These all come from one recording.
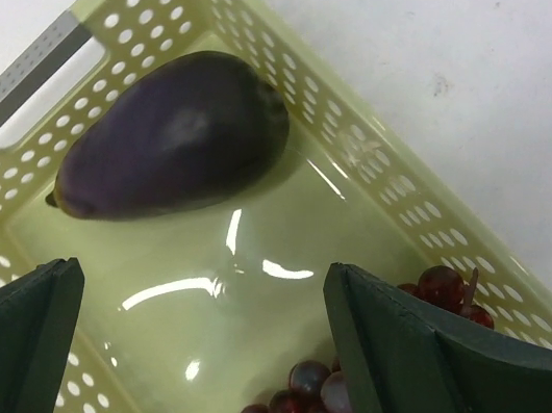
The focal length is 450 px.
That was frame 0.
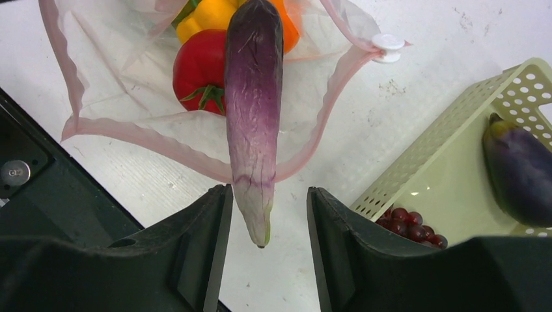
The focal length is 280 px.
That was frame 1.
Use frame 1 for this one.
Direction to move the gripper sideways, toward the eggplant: right.
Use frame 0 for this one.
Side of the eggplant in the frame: left.
